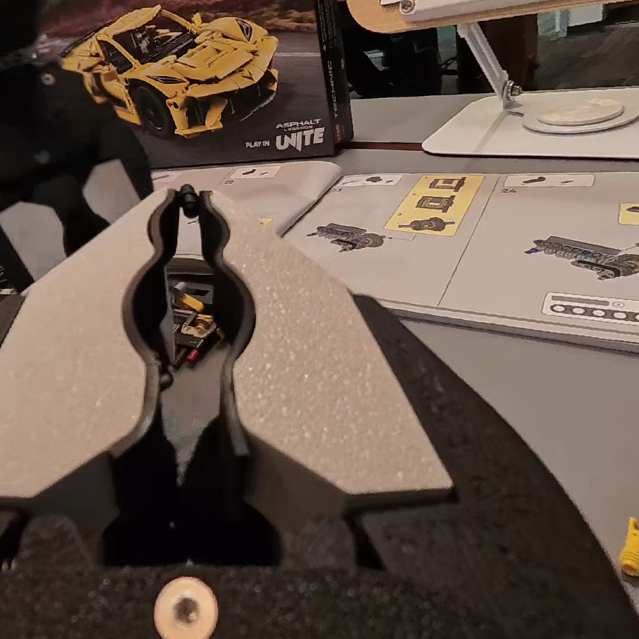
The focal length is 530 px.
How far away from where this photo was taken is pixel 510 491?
75 millimetres

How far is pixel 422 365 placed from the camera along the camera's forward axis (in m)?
0.089

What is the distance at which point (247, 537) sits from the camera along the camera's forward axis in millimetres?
220

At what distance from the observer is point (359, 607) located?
56 millimetres

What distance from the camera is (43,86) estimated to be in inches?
8.72

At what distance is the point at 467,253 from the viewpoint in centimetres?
36.3

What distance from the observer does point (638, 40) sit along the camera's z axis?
3.052 meters

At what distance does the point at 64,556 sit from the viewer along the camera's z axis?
56 millimetres

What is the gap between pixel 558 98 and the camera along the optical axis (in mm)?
561
